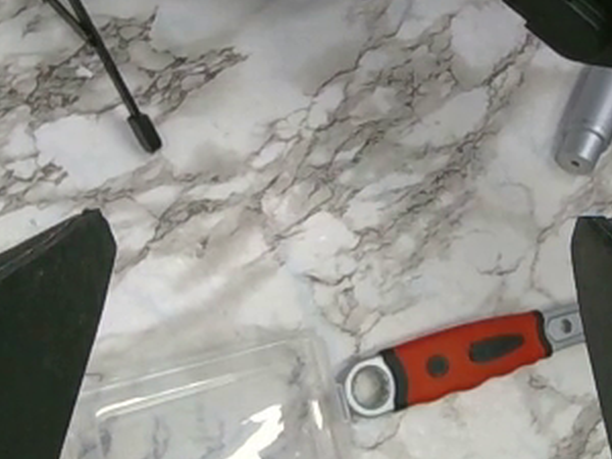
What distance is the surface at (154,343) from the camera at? 16.6 inches
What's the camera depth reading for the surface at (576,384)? 19.5 inches
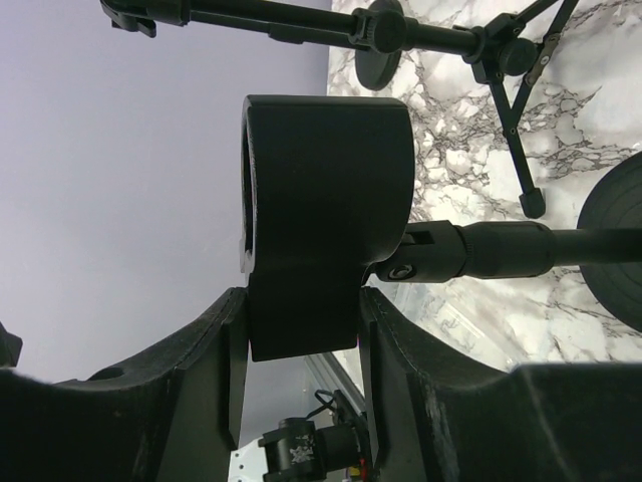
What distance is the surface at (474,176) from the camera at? 14.3 inches
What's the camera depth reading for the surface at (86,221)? 26.3 inches
